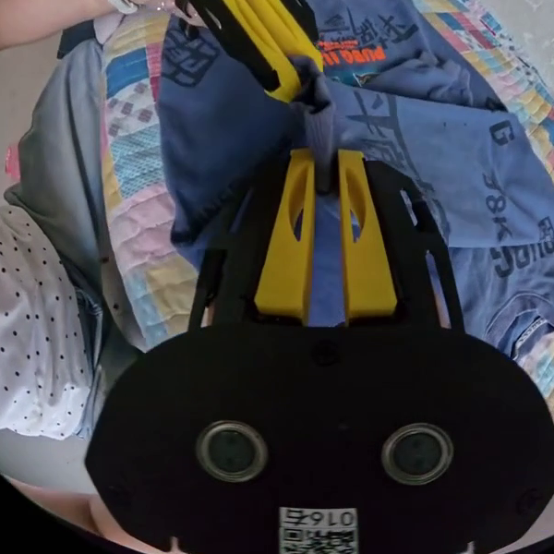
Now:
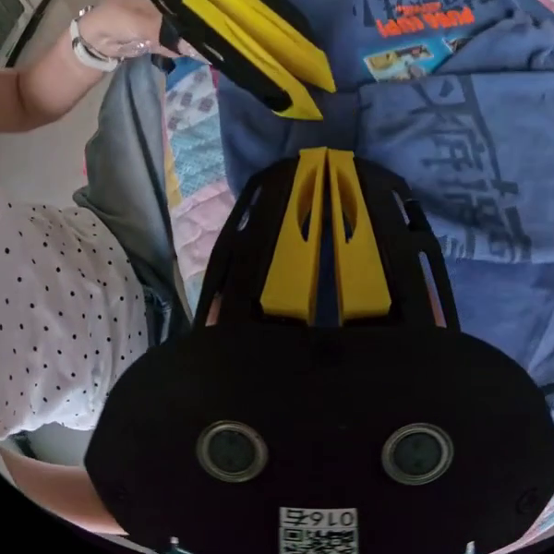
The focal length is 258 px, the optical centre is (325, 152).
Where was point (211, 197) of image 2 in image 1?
[150, 198]
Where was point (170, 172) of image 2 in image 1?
[109, 174]
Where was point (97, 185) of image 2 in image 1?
[29, 184]
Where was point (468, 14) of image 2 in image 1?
[380, 52]
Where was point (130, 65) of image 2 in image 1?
[71, 65]
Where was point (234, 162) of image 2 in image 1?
[171, 167]
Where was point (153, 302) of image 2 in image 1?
[85, 304]
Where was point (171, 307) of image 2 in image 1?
[101, 309]
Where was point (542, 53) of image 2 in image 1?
[441, 88]
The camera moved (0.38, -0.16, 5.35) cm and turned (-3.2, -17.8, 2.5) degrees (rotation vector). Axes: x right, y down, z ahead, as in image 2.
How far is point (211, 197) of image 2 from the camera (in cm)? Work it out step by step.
Same point in image 1: (150, 198)
Lens distortion: too large to triangulate
Estimated depth ≈ 21.7 cm
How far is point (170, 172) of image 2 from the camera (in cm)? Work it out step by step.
Same point in image 1: (109, 174)
Lens distortion: too large to triangulate
Estimated depth ≈ 24.6 cm
